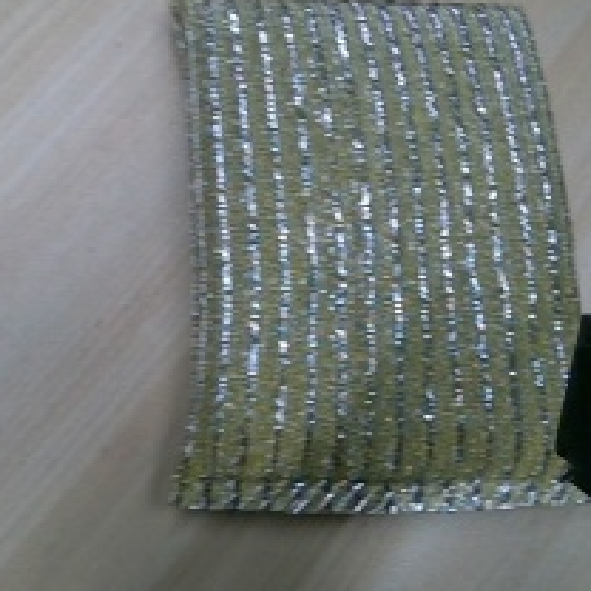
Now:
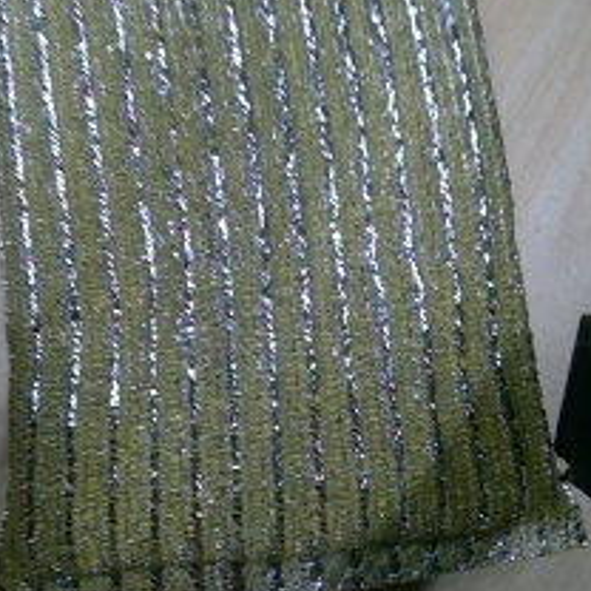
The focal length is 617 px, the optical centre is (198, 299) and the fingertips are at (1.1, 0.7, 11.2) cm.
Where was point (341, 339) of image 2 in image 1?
[446, 320]
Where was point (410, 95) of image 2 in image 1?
[501, 155]
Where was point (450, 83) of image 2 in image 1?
[530, 150]
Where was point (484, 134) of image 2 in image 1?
[553, 187]
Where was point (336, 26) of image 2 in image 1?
[451, 104]
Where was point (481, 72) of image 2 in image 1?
[552, 144]
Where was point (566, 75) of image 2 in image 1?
out of view
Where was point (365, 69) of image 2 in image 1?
[470, 135]
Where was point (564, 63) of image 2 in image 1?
out of view
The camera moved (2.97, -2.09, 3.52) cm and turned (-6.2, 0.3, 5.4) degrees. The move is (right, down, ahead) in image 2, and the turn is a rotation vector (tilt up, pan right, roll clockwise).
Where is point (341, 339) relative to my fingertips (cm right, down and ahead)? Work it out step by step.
Same point in image 1: (446, 320)
Lens distortion: small
Corrected for the turn = (446, 320) rotated by (6.2, -0.3, -5.4) degrees = (441, 230)
Disparity in y = 230 - 339 = -109 px
Pixels from centre = 230 - 299 = -69 px
Depth = (focal length * move down - pixels from centre * move ahead) / disparity = (617 * (-2.09) - (-69) * 3.52) / (-109) = (-1289.53 - (-242.88)) / (-109) = -1046.65 / (-109) = 9.6 cm
Right of the camera = (x - centre x) * depth / focal length = (341 - 198) * 9.6 / 617 = 2.2 cm
Down from the camera = (y - centre y) * depth / focal length = (339 - 299) * 9.6 / 617 = 0.6 cm
From the fingertips = (right, down, depth) - fingertips = (2.2, 0.6, 9.6) - (1.1, 0.7, 11.2) = (1.1, -0.1, -1.6) cm
Between the fingers? yes
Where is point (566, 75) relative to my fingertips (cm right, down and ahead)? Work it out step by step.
Same point in image 1: out of view, so can't triangulate
Depth by eye: about 12.4 cm
Right of the camera = (x - centre x) * depth / focal length = (566 - 198) * 12.4 / 617 = 7.4 cm
Down from the camera = (y - centre y) * depth / focal length = (75 - 299) * 12.4 / 617 = -4.5 cm
From the fingertips = (right, down, depth) - fingertips = (7.4, -4.5, 12.4) - (1.1, 0.7, 11.2) = (6.3, -5.2, 1.2) cm
Between the fingers? no
